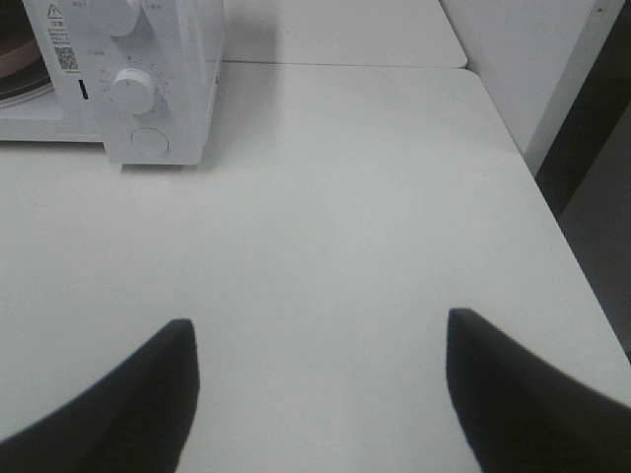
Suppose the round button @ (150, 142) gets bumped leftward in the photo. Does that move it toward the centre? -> No
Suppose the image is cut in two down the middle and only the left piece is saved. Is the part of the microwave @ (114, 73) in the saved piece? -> Yes
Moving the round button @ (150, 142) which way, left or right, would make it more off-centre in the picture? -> Left
